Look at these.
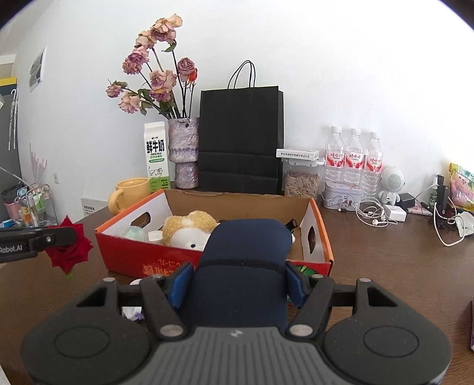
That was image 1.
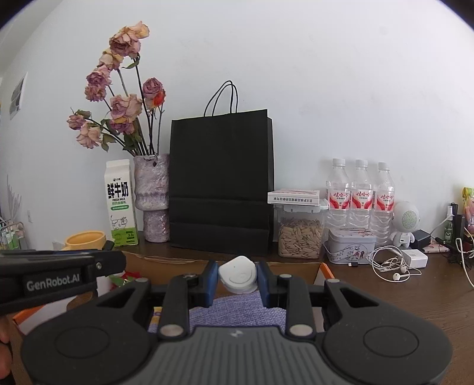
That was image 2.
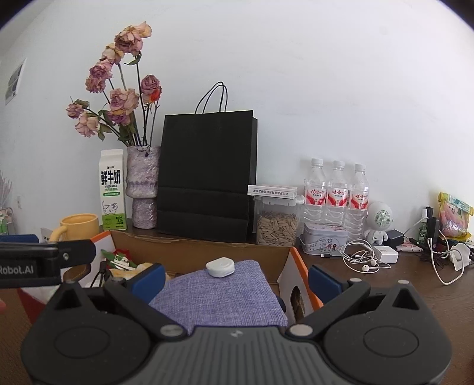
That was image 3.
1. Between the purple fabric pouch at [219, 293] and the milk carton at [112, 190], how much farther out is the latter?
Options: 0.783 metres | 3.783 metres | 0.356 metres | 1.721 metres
0.356 metres
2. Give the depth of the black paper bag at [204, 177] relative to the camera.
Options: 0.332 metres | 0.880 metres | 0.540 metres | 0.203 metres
0.540 metres
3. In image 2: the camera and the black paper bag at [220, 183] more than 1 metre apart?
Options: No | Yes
No
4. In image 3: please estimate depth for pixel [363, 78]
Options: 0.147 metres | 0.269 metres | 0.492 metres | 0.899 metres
0.492 metres
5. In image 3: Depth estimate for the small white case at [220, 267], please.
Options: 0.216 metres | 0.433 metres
0.216 metres
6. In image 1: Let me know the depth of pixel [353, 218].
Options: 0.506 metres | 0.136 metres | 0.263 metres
0.506 metres
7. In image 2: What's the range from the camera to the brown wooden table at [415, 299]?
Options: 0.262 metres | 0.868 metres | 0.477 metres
0.262 metres
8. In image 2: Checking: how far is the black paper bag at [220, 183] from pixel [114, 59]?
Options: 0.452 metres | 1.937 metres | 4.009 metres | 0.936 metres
0.452 metres
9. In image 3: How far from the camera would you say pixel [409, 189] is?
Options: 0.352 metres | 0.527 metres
0.527 metres
